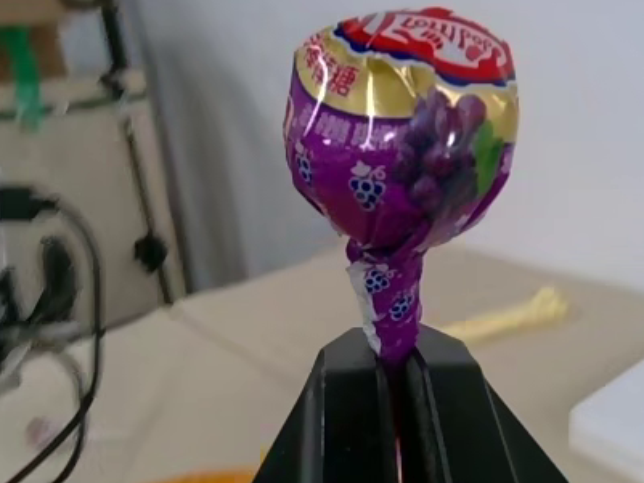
### Let me check the distance from point 368,28 to the purple lollipop at pixel 403,127.
0.7 inches

### How much distance separates the camera from the purple lollipop at pixel 403,127?
2.7 inches

### i need the depth for point 476,47
3.0 inches

### Point 434,426: more than 3.7 inches from the lens or not?
Nope

